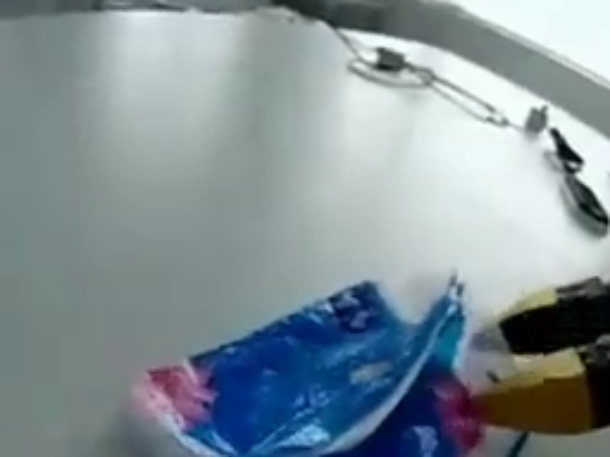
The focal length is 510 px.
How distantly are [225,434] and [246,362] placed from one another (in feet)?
0.112

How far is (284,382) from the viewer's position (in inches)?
7.05

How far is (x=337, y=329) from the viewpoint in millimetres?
207

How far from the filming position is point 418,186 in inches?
15.68

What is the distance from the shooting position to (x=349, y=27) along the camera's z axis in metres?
1.996

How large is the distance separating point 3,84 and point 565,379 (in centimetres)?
47.8

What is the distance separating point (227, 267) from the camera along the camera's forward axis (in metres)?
0.240

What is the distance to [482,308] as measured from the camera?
0.274 meters

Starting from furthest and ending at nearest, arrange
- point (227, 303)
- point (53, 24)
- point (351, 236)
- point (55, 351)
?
point (53, 24) → point (351, 236) → point (227, 303) → point (55, 351)

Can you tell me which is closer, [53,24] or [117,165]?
[117,165]

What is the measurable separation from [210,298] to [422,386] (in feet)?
0.321

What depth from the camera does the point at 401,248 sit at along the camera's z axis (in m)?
0.304

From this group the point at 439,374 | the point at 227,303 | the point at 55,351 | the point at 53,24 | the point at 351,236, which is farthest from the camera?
the point at 53,24

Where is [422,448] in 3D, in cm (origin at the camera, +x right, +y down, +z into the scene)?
(4.4, 7.8, 16.7)

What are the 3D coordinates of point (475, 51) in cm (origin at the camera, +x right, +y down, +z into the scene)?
(70.2, -76.0, 193.9)

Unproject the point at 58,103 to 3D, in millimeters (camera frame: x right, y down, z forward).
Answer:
(-199, -112, 377)

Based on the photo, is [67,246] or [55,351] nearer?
[55,351]

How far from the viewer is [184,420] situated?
14.7 centimetres

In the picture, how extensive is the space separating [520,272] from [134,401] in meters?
0.272

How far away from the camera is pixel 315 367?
0.616 ft

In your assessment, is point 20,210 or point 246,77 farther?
point 246,77

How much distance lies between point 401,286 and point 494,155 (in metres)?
0.365

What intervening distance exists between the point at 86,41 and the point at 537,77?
1732 millimetres
